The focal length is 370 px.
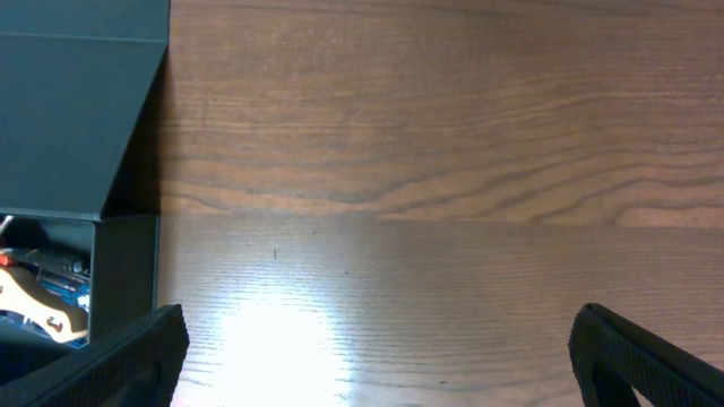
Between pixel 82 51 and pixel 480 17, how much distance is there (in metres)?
0.381

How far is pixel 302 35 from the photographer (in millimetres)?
348

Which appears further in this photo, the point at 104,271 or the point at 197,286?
the point at 197,286

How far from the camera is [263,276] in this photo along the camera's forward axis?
0.360m

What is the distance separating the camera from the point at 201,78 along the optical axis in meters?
0.354

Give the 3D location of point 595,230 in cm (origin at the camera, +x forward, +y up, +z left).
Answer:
(34.3, -2.6, -22.3)

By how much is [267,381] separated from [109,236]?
0.200 m

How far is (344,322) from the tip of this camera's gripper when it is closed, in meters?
0.276

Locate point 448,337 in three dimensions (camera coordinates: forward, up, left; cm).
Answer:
(35.4, -13.1, -8.7)

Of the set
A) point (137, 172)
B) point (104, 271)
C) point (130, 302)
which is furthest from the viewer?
point (137, 172)

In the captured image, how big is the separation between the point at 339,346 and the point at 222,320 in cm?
12.0

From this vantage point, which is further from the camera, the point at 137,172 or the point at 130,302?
the point at 137,172

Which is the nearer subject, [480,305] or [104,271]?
[104,271]

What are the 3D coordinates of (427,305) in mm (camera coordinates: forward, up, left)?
(353, -100, -66)

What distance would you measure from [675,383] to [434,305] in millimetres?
299

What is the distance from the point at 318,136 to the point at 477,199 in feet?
0.535

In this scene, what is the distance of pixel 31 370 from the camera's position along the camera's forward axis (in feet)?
1.225

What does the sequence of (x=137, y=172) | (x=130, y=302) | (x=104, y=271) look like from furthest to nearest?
1. (x=137, y=172)
2. (x=130, y=302)
3. (x=104, y=271)

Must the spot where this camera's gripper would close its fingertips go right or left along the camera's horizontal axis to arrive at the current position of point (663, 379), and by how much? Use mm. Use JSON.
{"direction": "right", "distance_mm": 55}

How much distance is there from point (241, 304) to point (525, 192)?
295 millimetres

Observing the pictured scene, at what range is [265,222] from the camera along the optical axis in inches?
14.07

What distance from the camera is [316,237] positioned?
0.356 metres

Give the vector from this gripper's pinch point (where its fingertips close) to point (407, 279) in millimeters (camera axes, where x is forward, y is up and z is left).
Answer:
(258, -40, -47)

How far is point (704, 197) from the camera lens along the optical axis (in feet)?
1.107

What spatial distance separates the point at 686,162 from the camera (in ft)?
1.106

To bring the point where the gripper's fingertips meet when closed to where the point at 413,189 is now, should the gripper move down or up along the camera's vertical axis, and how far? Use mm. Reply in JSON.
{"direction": "up", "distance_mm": 47}

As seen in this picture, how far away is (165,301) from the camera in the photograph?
365mm
